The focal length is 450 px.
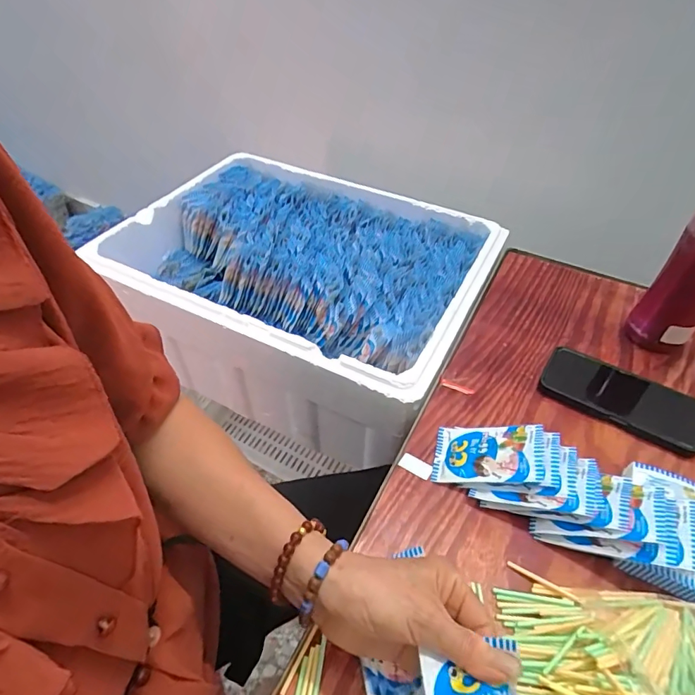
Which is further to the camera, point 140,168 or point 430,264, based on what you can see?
point 140,168

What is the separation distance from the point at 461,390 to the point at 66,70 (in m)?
1.343

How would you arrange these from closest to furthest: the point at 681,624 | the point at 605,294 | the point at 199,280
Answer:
the point at 681,624 → the point at 605,294 → the point at 199,280

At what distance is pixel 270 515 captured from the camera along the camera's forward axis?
317 millimetres

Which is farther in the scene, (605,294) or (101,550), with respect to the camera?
(605,294)

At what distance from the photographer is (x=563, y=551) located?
39.7cm

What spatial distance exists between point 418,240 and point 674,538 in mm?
548

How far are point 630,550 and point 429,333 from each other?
302 mm

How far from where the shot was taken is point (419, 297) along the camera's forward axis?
65.8 centimetres

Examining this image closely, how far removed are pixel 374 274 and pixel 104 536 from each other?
0.543 metres

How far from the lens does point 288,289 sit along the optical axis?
705mm

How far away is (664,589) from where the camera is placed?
0.364 m

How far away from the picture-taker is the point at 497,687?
0.256m

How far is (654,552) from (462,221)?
1.849 ft

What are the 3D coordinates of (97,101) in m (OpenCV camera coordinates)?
(-0.680, -0.671, 1.216)

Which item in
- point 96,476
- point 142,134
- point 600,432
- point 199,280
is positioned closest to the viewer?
point 96,476

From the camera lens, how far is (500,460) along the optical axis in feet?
1.392

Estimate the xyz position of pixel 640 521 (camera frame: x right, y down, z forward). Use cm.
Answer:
(24.1, 14.4, 36.8)

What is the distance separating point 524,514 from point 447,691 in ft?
0.619

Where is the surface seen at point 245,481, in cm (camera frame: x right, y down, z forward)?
(-7.7, 10.1, 33.8)

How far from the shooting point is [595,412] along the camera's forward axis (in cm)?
49.9

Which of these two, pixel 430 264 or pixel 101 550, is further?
pixel 430 264

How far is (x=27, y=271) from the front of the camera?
20.2 centimetres
